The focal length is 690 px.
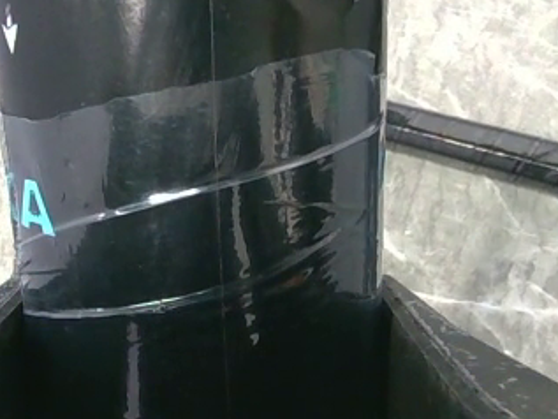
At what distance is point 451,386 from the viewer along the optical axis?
0.09m

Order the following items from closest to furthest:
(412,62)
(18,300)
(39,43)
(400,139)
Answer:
(39,43), (18,300), (400,139), (412,62)

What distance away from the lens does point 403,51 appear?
1.405 ft

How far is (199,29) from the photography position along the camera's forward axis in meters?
0.09

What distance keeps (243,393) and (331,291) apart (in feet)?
0.07

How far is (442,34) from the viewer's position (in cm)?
42.6

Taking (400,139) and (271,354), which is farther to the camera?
(400,139)

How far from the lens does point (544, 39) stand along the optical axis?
0.41m

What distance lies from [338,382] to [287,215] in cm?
3.1

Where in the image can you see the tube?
[196,131]

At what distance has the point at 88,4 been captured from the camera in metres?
0.09

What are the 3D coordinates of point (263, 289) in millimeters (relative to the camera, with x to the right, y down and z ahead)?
(-2, 11, 98)

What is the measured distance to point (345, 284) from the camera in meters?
0.11

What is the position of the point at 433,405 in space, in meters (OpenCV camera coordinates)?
(0.022, 0.028, 0.098)

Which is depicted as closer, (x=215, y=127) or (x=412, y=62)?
(x=215, y=127)

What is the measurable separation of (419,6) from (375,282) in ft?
1.18

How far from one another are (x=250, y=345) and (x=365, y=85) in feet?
0.14

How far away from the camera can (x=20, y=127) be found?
0.316ft
